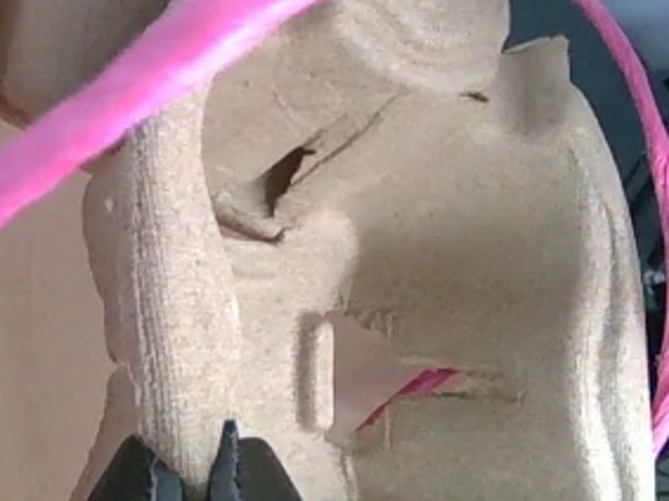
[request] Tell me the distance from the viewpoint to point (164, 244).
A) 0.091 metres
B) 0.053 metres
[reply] A
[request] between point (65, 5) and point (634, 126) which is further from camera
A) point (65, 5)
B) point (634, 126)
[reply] B
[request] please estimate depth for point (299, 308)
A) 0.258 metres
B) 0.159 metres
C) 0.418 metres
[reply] B
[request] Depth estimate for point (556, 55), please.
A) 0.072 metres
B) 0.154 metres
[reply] B
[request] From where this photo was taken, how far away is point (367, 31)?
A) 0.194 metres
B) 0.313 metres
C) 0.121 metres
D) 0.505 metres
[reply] C
